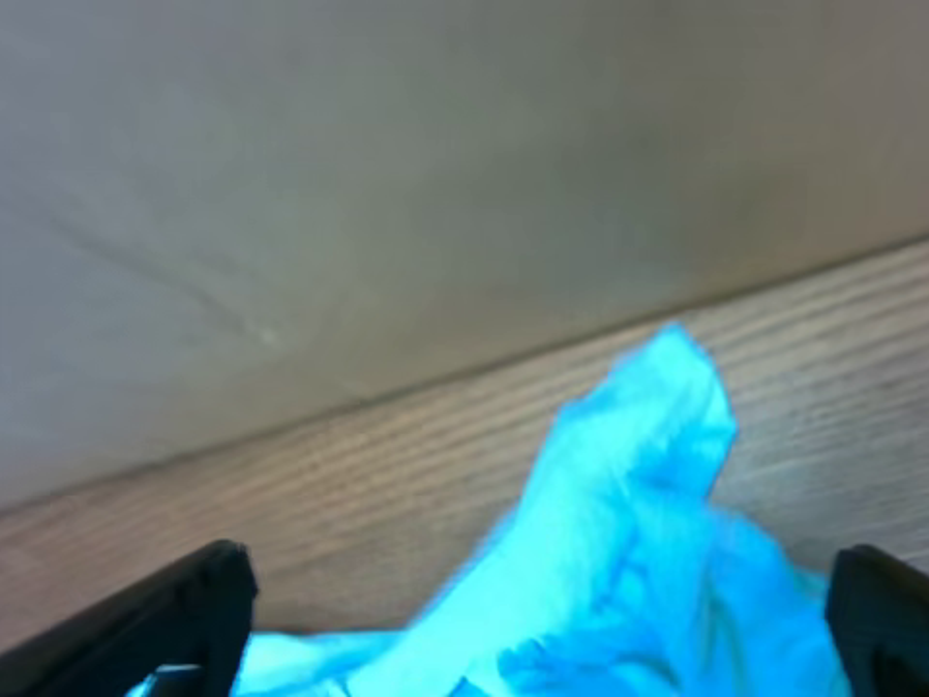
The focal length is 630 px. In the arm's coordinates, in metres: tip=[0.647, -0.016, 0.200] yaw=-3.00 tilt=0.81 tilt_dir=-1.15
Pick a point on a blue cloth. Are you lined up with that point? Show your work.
Blue cloth: at (626, 593)
Where the gripper would land, going straight down: (662, 573)
Offset right in the image ~ -0.016 m
Offset up in the image ~ -0.008 m
Image right, in the arm's axes = (cos(yaw), sin(yaw)) = (cos(-3.00), sin(-3.00)) = (-0.990, -0.141)
Image up, in the arm's axes = (-sin(yaw), cos(yaw)) = (0.141, -0.990)
Move = offset right * image right + offset up * image up = -0.016 * (-0.990, -0.141) + (-0.008) * (0.141, -0.990) = (0.015, 0.010) m
New position = tip + move = (0.647, -0.016) + (0.015, 0.010) = (0.662, -0.006) m
Distance to move = sqrt(0.015**2 + 0.010**2) = 0.018 m
Lined up (within 0.02 m)? 0.018 < 0.02, so yes
